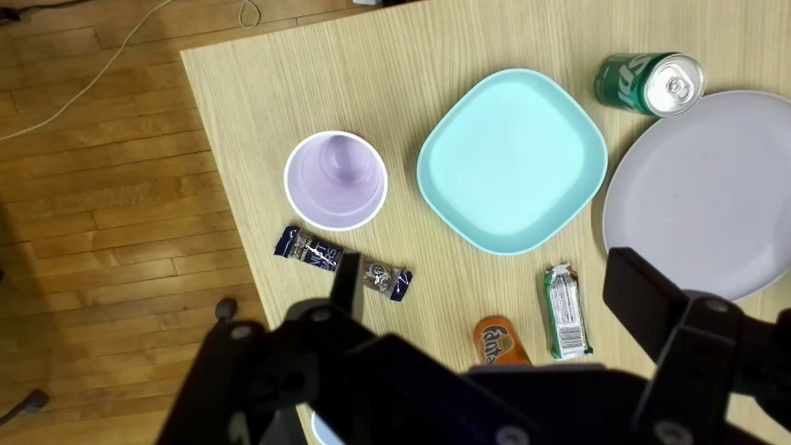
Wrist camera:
To grasp the green Sprite can at 630,84, the gripper must open about 5.7cm.
The straight-line distance between the magenta cup at 337,181 and the dark blue nut bar at 317,250 is 8.7cm.
